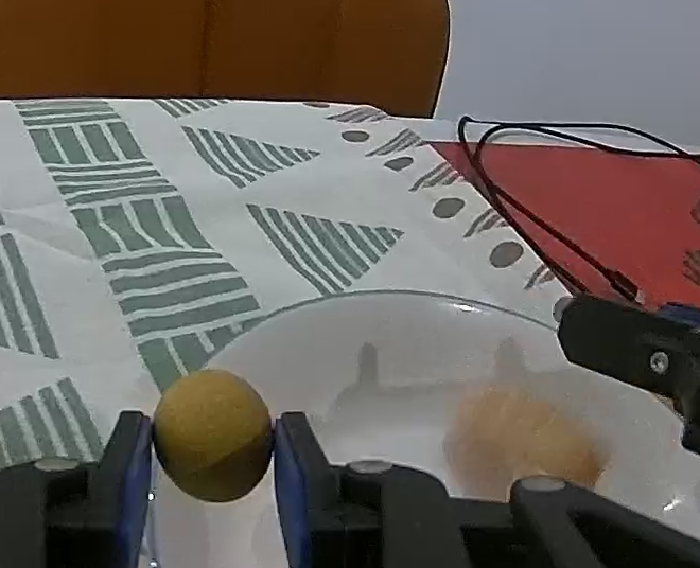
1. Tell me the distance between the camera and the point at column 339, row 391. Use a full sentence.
From the viewpoint of this photo, the point at column 339, row 391 is 0.271 m away.
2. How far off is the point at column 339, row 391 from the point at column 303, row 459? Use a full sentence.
The distance from the point at column 303, row 459 to the point at column 339, row 391 is 0.150 m.
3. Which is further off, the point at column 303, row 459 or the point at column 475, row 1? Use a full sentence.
Comparing the point at column 475, row 1 and the point at column 303, row 459, the more distant object is the point at column 475, row 1.
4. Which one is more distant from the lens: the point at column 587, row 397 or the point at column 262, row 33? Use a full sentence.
In this photo, of the point at column 587, row 397 and the point at column 262, row 33, the more distant one is the point at column 262, row 33.
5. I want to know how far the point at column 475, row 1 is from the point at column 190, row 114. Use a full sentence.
The distance of the point at column 475, row 1 from the point at column 190, row 114 is about 0.860 m.
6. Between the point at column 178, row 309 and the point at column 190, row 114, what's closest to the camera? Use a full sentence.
Between the point at column 178, row 309 and the point at column 190, row 114, the one closer to the camera is the point at column 178, row 309.
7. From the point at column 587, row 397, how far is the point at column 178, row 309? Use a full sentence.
The distance separating the point at column 587, row 397 and the point at column 178, row 309 is roughly 0.165 m.
